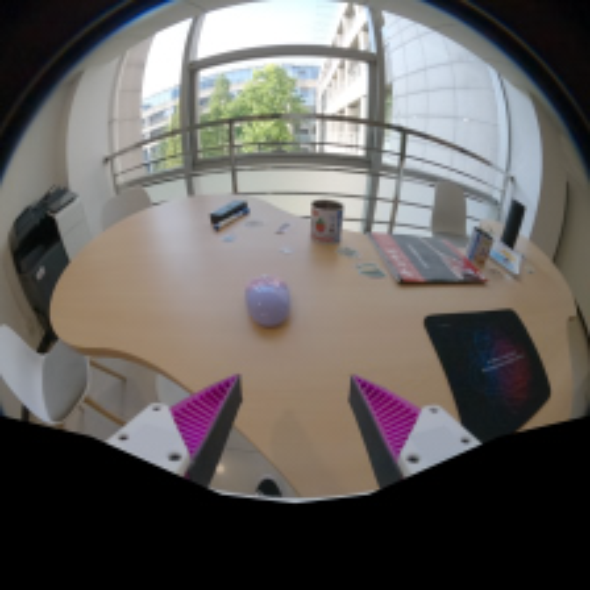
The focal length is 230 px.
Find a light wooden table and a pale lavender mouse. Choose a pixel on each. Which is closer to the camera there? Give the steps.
Light wooden table: pixel (185, 304), depth: about 35.2 cm
Pale lavender mouse: pixel (269, 301), depth: about 31.2 cm
Comparison: 31.2 < 35.2
Closer: pale lavender mouse
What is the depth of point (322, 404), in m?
0.232
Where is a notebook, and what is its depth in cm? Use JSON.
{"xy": [417, 256], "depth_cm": 47.0}
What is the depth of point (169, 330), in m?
0.308
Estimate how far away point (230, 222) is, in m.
0.608
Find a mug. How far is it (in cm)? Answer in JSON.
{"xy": [327, 219], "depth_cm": 47.0}
